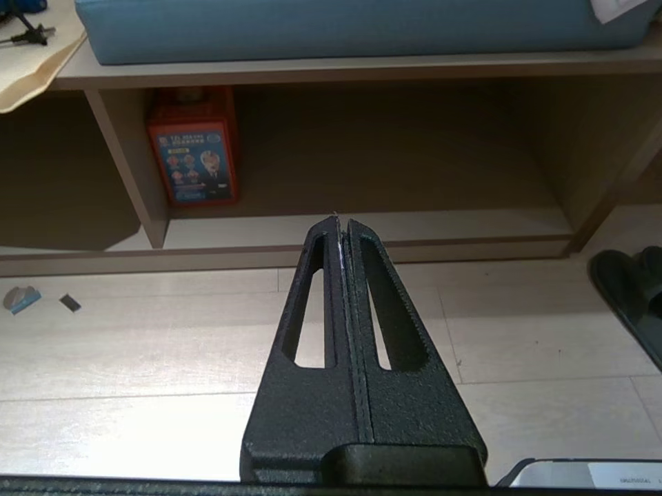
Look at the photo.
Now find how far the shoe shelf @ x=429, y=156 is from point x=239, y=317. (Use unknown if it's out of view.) About 0.530 meters.
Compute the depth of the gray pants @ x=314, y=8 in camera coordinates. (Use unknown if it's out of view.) unknown
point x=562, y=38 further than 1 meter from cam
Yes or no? No.
